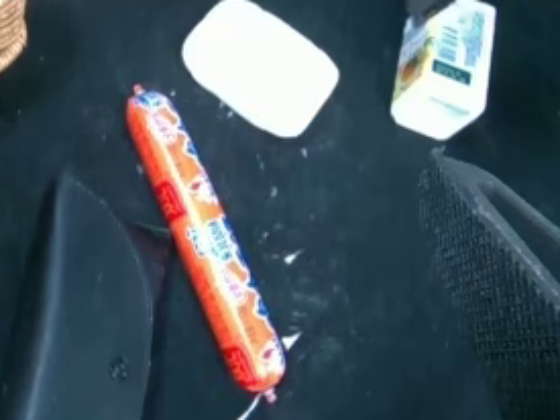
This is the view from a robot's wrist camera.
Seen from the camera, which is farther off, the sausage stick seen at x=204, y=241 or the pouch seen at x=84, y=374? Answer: The sausage stick.
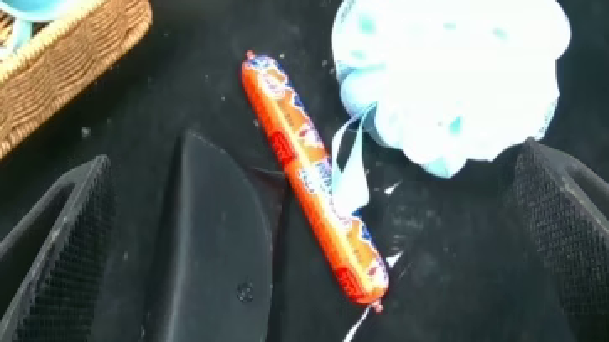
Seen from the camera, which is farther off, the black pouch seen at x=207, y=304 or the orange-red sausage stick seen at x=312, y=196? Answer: The orange-red sausage stick.
